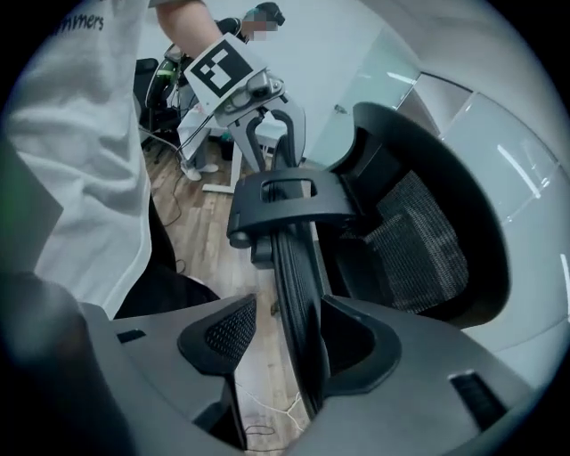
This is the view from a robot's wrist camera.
Query: What depth would a depth sensor at the camera report for pixel (242,125)?
Result: Approximately 6.3 inches
Query: What distance is pixel (247,142) from the camera at?
Result: Approximately 6.9 inches
Query: Estimate depth: pixel (254,104).
Result: Approximately 5.7 inches
Query: Find the depth of pixel (191,272).
Result: Approximately 29.3 inches
Query: Checking: how far is pixel (193,253) from pixel (247,142)?
Result: Approximately 35.9 inches
Query: Is distance camera to pixel (188,190) smaller than 26 inches? Yes or no?
Result: No
